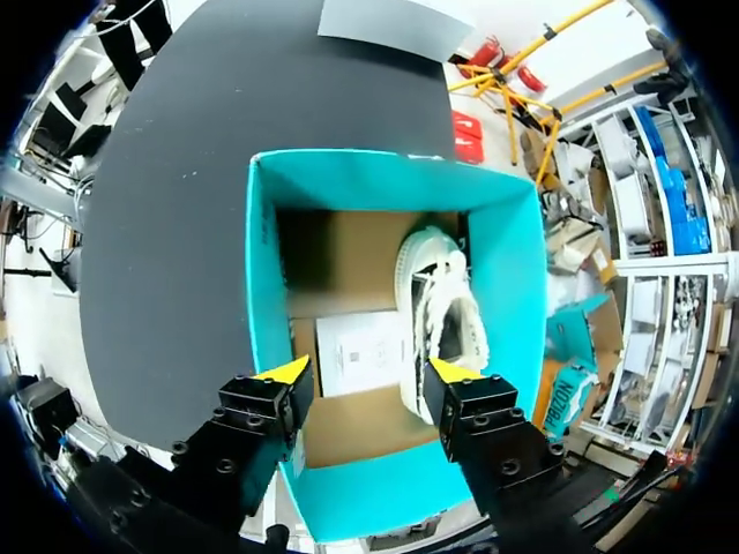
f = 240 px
**Where in the image do you see a teal cardboard shoebox, and how far from the camera (in cm)? If it isn't there, say "not visible".**
262,290, 17.5 centimeters

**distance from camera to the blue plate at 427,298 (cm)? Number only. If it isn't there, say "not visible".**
not visible

